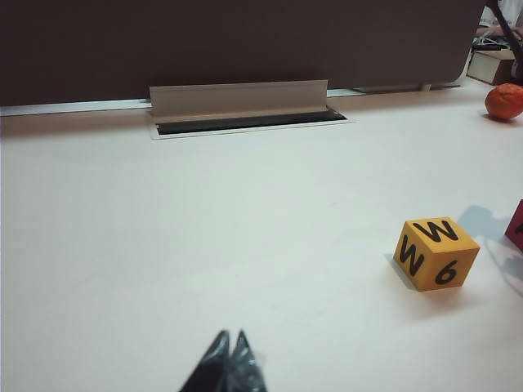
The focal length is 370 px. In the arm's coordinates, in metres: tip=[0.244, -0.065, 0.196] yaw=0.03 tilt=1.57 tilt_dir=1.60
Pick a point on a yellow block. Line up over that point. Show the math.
Yellow block: at (435, 254)
Going straight down, the gripper lands: below the picture
Gap right in the picture: about 0.160 m
Gap up in the picture: about 0.204 m
Picture right, in the arm's axes = (cos(yaw), sin(yaw)) = (cos(0.03), sin(0.03)) = (1.000, 0.030)
Picture up, in the arm's axes = (-sin(yaw), cos(yaw)) = (-0.030, 1.000)
Move = gap right * picture right + gap up * picture up = 0.160 * (1.000, 0.030) + 0.204 * (-0.030, 1.000) = (0.154, 0.209) m
Target = tip + move = (0.244, -0.065) + (0.154, 0.209) = (0.398, 0.144) m
Distance to move = sqrt(0.154^2 + 0.209^2) = 0.260 m
Lined up before moving (within 0.02 m)? 0.260 >= 0.02, so no
